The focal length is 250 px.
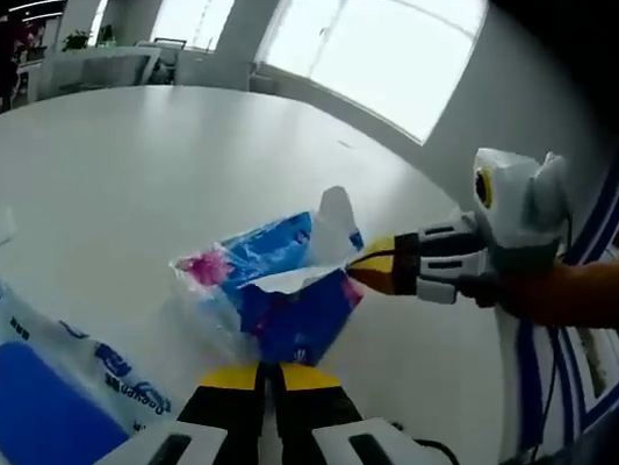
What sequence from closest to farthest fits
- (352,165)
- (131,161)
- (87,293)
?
(87,293), (131,161), (352,165)

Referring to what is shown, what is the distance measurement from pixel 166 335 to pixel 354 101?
2352mm

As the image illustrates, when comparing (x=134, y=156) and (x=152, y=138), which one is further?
(x=152, y=138)

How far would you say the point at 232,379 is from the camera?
0.083m

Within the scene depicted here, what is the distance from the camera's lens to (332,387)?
8.2 centimetres

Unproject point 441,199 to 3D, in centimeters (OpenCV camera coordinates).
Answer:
(50.8, -13.1, 84.1)

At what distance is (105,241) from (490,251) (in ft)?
1.021

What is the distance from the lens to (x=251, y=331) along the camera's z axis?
0.114 metres

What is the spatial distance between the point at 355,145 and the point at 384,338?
27.31 inches

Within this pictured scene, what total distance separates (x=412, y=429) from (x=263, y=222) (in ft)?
0.847

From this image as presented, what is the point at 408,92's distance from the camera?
174.8cm

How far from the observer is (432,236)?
199 millimetres

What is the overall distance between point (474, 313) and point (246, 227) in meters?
0.379

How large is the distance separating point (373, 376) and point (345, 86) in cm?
240.2

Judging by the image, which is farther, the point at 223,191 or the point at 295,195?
the point at 295,195

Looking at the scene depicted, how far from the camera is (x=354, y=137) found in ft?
2.963

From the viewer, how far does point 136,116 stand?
0.366 metres

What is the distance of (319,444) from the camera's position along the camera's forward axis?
4.7 centimetres

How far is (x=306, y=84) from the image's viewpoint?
6.997 feet

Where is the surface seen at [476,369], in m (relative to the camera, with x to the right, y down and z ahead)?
(0.228, 0.172, 0.233)

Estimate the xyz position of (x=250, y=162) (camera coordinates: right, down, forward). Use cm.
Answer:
(-9.1, -11.2, 37.1)

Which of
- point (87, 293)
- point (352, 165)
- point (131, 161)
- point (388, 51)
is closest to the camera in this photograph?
point (87, 293)

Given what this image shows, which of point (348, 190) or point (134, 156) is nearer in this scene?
point (134, 156)
